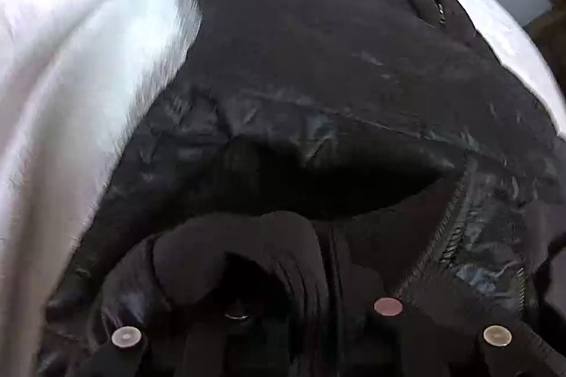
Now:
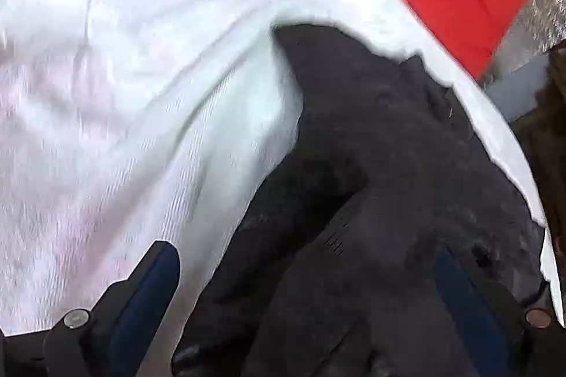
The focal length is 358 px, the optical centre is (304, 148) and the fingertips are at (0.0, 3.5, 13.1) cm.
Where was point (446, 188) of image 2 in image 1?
[430, 103]
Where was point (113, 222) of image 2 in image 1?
out of view
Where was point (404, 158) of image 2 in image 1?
[359, 67]
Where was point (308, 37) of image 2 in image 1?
out of view
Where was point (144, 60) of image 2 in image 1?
[0, 24]
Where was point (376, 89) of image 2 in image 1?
out of view
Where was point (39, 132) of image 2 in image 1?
out of view
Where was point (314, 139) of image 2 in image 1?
[195, 64]
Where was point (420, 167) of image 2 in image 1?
[387, 77]
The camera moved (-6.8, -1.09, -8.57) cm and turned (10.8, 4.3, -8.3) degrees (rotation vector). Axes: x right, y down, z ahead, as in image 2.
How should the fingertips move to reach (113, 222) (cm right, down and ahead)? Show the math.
Same point in image 1: out of view, so can't triangulate
Depth by eye: about 16.7 cm
Right of the camera: about -10.1 cm
Down from the camera: about 3.9 cm
Offset = (right, down, depth) - fingertips = (-10.1, 3.9, 16.7) - (0.0, 3.5, 13.1) = (-10.1, 0.4, 3.6) cm
Would closing now pinch that exact spot? no
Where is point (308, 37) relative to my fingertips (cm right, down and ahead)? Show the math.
Same point in image 1: out of view, so can't triangulate
Depth by eye: about 33.5 cm
Right of the camera: about 0.4 cm
Down from the camera: about -10.8 cm
Offset = (right, down, depth) - fingertips = (0.4, -10.8, 33.5) - (0.0, 3.5, 13.1) = (0.4, -14.3, 20.4) cm
Would closing now pinch that exact spot? no
